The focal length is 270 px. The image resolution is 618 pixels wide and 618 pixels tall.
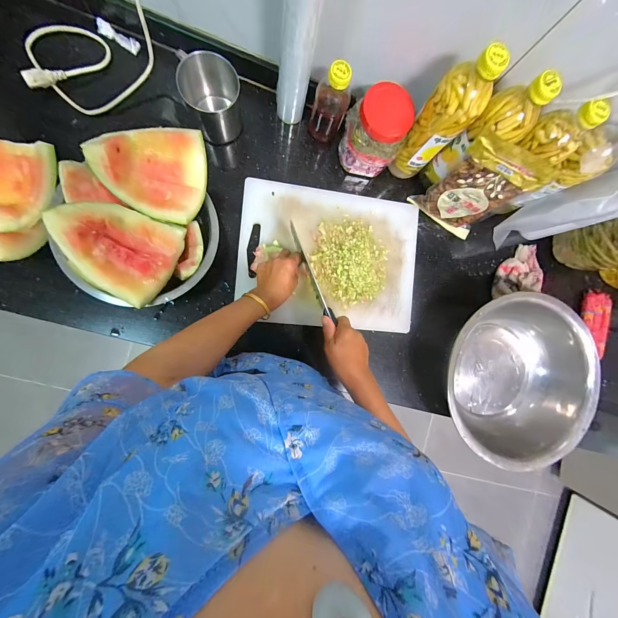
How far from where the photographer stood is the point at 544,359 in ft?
2.119

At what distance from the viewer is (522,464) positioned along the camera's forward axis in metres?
0.574

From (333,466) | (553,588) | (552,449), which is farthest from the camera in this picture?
(553,588)

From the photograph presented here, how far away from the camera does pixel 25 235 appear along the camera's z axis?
1.486ft

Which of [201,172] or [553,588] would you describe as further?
[553,588]

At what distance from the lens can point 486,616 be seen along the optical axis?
0.447ft

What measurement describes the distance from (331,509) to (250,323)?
310 millimetres

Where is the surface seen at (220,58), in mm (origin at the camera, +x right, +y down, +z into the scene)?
(-151, -426, 452)

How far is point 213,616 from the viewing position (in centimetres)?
10.7

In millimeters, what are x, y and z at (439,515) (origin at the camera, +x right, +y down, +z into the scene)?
(81, 129, 166)

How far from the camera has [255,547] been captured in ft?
0.427

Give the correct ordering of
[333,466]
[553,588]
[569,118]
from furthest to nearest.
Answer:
[553,588] > [569,118] > [333,466]

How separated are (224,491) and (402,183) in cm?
68.4

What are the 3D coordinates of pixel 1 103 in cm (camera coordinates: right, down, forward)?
(-65.9, -43.9, 57.0)

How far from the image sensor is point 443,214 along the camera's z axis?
612 millimetres

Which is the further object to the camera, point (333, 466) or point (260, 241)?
point (260, 241)

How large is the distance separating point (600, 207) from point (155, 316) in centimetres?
88.6

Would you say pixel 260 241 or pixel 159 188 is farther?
pixel 260 241

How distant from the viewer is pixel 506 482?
1.817 m

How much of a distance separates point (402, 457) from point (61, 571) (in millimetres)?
182

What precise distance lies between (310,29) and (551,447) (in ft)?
2.974

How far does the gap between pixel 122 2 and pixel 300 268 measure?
1.870ft

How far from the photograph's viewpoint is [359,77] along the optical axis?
618 millimetres
